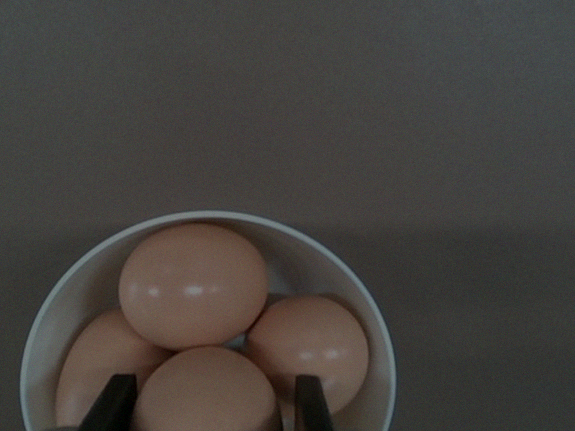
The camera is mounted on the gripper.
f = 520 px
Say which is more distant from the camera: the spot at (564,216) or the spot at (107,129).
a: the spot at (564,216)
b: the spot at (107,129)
a: the spot at (564,216)
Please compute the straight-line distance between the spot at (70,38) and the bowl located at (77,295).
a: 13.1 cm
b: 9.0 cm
b: 9.0 cm
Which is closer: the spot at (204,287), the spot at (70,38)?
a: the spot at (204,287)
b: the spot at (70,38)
a: the spot at (204,287)
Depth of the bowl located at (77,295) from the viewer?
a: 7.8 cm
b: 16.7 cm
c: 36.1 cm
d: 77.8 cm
b: 16.7 cm
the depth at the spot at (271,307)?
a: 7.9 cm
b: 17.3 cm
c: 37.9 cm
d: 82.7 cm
b: 17.3 cm
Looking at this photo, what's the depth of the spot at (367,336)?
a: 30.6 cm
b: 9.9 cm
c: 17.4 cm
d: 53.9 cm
c: 17.4 cm
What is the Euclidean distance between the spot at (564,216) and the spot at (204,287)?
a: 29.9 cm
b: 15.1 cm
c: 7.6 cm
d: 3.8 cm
b: 15.1 cm
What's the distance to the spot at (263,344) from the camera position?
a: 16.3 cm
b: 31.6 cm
a: 16.3 cm
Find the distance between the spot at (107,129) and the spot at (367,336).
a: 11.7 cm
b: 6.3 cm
a: 11.7 cm
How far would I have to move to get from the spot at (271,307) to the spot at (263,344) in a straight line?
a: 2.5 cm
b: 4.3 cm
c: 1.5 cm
c: 1.5 cm
